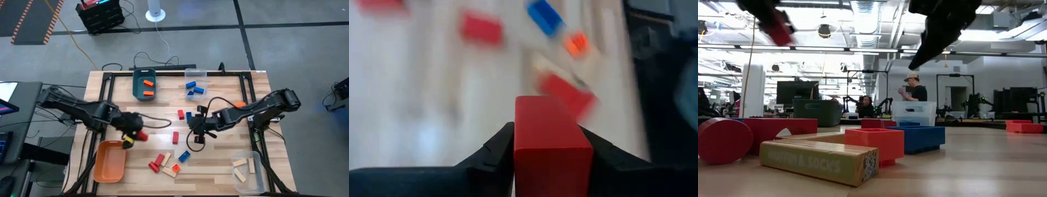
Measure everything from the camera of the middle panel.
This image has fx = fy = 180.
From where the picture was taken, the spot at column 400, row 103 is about 9.3 inches away.
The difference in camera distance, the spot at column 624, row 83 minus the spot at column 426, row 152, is 4.4 inches.
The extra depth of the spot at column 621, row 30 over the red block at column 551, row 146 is 12.1 inches.
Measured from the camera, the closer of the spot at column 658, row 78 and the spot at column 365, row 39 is the spot at column 365, row 39.
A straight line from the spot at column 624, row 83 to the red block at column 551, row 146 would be 13.3 inches long.
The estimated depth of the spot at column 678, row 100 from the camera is 14.4 inches.
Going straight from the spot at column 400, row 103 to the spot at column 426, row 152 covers 2.9 inches.
